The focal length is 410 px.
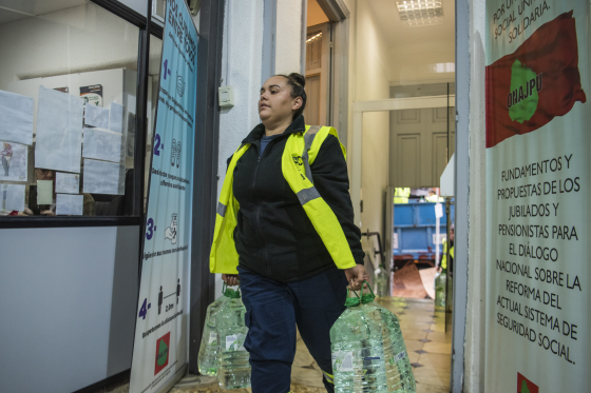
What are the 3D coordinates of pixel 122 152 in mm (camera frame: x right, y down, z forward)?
(-979, -251, 2338)

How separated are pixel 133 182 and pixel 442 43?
5.16 meters

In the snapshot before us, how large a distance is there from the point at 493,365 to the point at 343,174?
1.07m

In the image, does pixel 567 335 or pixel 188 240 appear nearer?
pixel 567 335

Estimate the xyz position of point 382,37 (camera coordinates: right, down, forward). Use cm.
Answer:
(131, -239, 609)

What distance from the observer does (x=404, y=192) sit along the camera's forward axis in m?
9.41

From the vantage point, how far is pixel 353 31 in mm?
4626

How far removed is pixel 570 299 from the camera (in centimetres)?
127

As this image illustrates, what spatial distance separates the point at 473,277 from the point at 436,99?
2.33 metres

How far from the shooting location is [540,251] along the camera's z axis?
1.44 meters

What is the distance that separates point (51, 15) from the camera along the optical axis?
2098mm

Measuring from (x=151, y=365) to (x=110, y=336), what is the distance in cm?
42

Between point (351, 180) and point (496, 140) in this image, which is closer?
point (496, 140)

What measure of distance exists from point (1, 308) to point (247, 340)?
1092 millimetres

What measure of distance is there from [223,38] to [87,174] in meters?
1.16

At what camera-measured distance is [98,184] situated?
220 centimetres

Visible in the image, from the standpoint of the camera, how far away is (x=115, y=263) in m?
2.23

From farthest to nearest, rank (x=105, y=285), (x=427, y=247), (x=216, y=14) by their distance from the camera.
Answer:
(x=427, y=247) → (x=216, y=14) → (x=105, y=285)

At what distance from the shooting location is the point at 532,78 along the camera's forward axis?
1.51m

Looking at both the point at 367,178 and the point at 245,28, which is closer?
the point at 245,28

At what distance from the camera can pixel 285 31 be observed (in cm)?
277

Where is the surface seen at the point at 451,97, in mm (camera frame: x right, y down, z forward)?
(1645, -1048, 4262)

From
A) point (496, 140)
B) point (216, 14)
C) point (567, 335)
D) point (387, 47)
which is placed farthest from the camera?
point (387, 47)
